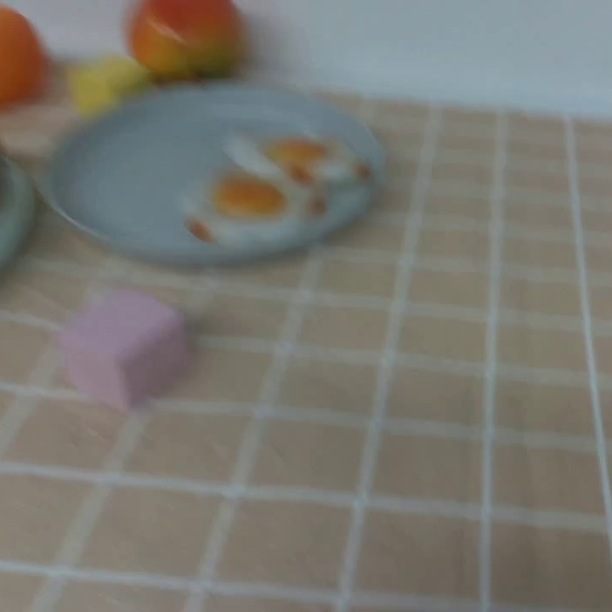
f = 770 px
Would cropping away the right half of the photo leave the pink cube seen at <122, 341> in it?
yes
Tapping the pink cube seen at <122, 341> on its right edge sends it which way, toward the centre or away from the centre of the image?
away from the centre
